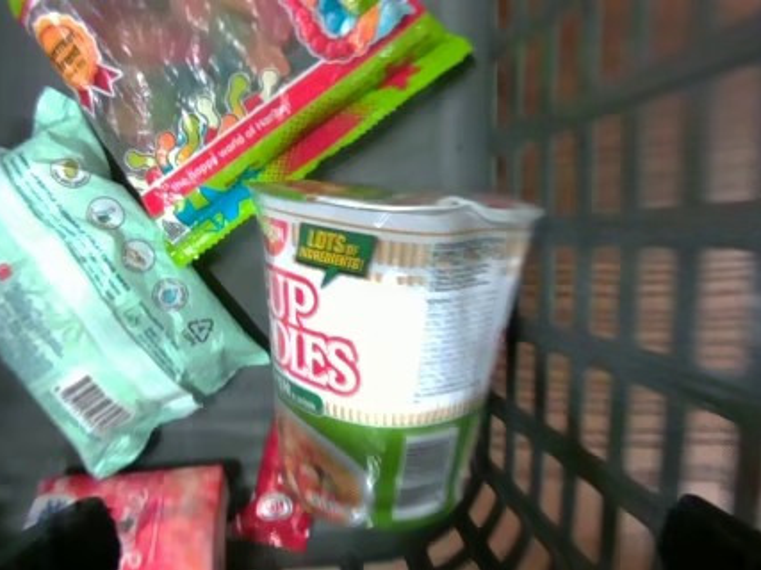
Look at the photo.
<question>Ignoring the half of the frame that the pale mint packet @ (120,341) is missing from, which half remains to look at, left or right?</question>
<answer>left</answer>
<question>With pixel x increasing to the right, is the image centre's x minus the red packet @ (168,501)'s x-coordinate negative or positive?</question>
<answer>positive</answer>
